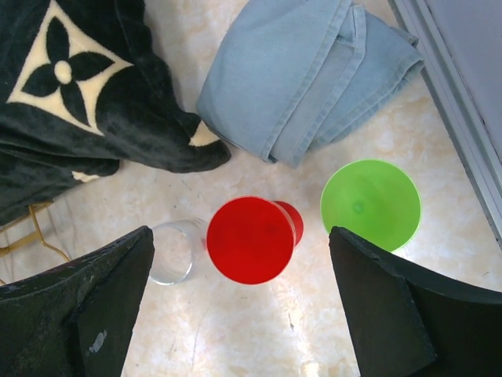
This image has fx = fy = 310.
If the camera turned away from the black cloth near 88,101 by mistake, from which edge of the view would the black cloth near 88,101 leave, left or right?
Left
Reading the photo left to right like a line of English text, do you come to the black cloth near 88,101 before or after the photo's centre?
Before
